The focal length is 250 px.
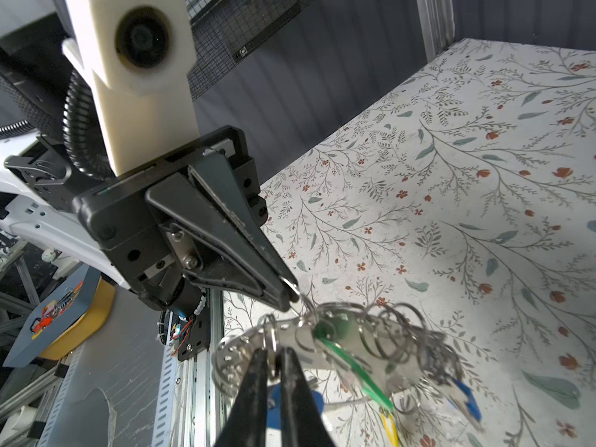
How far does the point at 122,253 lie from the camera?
0.405 ft

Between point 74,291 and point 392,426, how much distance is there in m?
0.89

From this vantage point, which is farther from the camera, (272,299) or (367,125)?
(367,125)

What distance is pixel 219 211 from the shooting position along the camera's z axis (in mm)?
119

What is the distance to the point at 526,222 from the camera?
0.32m

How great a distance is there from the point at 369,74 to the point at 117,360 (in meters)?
0.90

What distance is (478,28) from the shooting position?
0.58 m

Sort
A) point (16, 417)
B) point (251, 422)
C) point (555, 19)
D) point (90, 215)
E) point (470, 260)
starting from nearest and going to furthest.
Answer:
point (251, 422) → point (90, 215) → point (470, 260) → point (555, 19) → point (16, 417)

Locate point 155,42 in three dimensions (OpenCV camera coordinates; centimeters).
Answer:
(-5.3, -6.3, 8.7)

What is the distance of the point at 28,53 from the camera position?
118mm

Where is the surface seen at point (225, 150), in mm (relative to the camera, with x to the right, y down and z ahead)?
(-48, -45, 158)

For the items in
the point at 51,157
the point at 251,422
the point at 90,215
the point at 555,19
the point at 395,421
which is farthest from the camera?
the point at 555,19

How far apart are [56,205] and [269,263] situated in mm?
247

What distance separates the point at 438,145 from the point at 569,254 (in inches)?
9.11

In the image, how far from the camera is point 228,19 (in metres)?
0.49

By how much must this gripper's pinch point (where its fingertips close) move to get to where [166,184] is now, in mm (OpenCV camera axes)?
(-54, -66, 22)

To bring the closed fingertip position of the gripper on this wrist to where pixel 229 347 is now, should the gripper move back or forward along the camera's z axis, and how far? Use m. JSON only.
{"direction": "forward", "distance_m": 0.026}

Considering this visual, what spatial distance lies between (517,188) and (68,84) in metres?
0.47

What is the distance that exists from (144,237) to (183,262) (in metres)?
0.03

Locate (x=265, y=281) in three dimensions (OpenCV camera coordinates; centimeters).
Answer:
(-1.4, 2.3, 10.4)

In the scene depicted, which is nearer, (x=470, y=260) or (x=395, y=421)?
(x=395, y=421)

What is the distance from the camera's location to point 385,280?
1.175 ft

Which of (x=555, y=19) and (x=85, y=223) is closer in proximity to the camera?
(x=85, y=223)

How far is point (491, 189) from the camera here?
36.3cm

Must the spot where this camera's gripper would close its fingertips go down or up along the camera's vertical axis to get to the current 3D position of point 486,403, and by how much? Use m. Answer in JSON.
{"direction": "down", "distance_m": 0.104}

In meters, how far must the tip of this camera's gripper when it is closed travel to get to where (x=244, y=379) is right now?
0.02

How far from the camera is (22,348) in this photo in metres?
0.60
